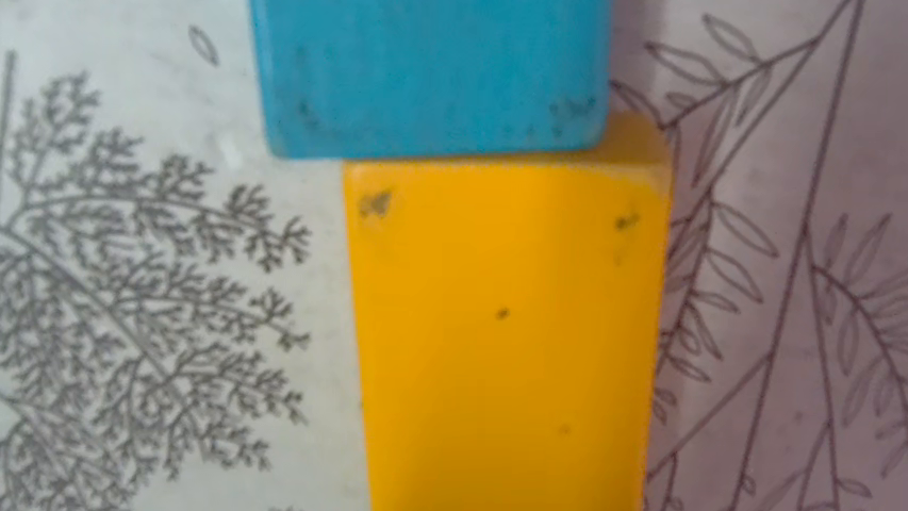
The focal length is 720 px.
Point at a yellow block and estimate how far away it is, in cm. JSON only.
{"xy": [501, 358], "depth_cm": 7.0}
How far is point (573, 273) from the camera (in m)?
0.067
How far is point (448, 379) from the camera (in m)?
0.071
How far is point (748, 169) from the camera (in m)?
0.083
